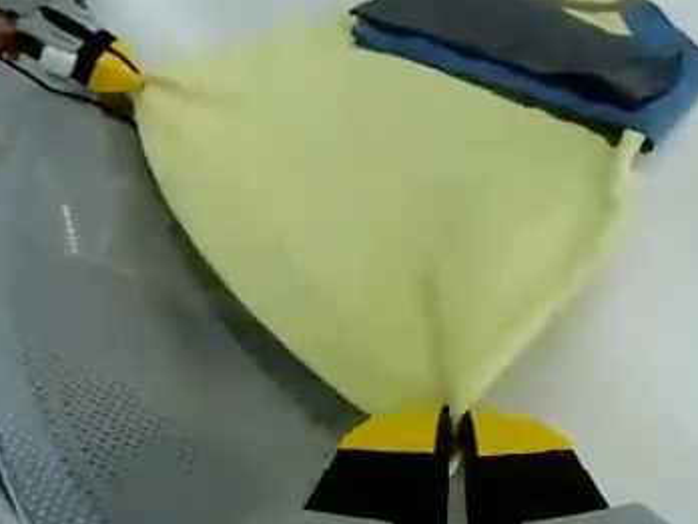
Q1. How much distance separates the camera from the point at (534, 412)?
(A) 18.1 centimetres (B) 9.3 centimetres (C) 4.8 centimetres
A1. A

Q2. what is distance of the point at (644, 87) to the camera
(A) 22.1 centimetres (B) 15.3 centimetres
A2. A

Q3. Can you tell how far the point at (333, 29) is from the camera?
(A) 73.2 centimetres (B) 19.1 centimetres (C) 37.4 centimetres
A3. C

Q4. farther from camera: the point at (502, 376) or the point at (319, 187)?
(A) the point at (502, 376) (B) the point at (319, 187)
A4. B

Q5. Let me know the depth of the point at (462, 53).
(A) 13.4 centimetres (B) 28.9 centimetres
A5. B

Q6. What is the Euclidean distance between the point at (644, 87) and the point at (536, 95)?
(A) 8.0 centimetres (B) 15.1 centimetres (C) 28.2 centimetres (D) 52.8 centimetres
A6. A

